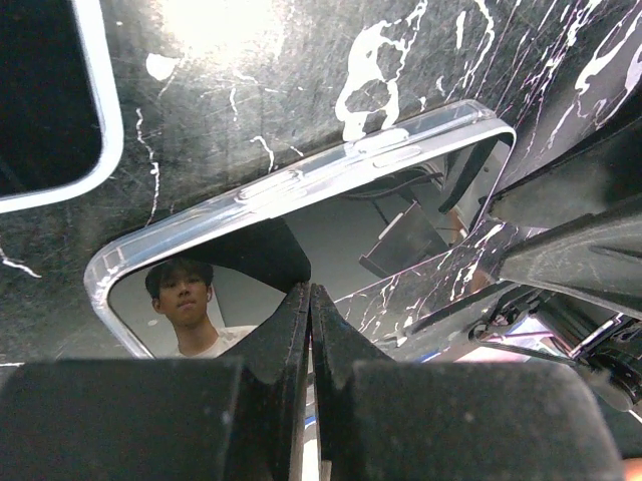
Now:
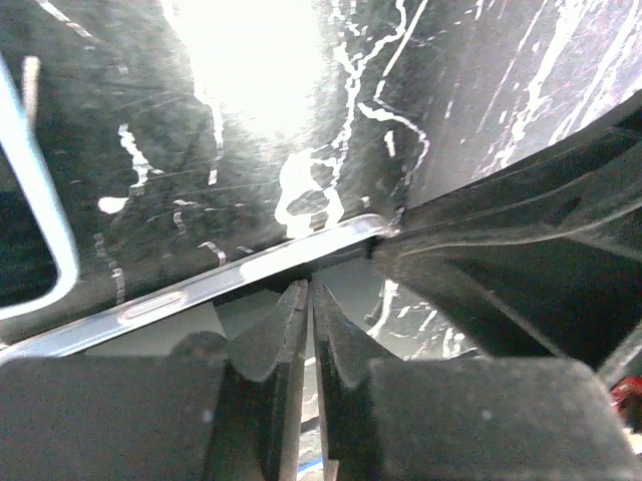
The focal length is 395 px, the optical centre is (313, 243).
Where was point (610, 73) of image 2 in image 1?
out of view
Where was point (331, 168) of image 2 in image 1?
[400, 53]
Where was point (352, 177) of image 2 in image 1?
[416, 69]
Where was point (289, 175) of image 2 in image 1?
[357, 56]
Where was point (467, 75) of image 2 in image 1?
out of view
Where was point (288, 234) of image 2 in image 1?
[344, 136]
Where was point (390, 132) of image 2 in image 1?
[463, 14]
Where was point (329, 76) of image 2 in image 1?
out of view
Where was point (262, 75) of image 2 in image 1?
out of view
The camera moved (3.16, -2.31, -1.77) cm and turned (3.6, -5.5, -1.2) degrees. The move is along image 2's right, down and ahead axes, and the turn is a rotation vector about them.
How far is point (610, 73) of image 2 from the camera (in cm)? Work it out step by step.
Match in image 1: out of view, so can't triangulate
Estimated depth ~ 16.4 cm
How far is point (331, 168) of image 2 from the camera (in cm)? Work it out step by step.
Match in image 1: (400, 53)
Lens distortion: small
Corrected for the turn = (400, 53) rotated by (-3.6, 5.5, 1.2) degrees = (441, 80)
Parallax in x = 441 - 331 = 110 px
Pixels from centre = 441 - 313 = 128 px
Depth = (focal length * move right - pixels from centre * move ahead) / parallax = (395 * 3.16 - 128 * (-1.77)) / 110 = (1248.2 - (-226.56)) / 110 = 1474.76 / 110 = 13.4 cm
